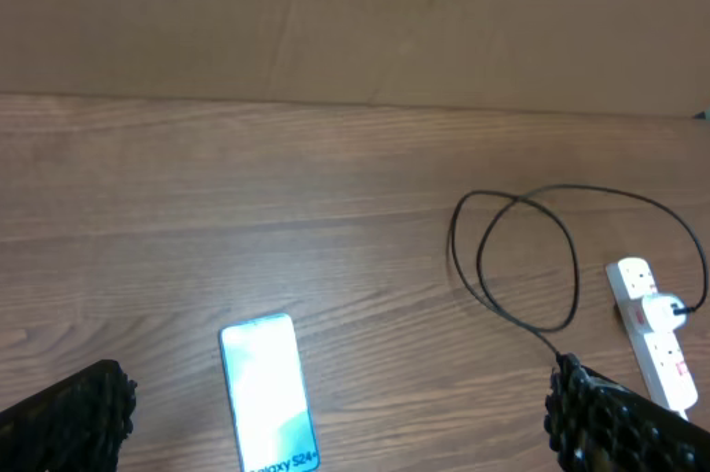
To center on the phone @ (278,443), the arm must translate left.
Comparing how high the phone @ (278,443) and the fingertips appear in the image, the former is lower.
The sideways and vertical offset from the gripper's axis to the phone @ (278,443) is 66 mm left and 316 mm down.
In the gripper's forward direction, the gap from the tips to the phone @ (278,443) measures 229 mm.
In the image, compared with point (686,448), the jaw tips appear higher.
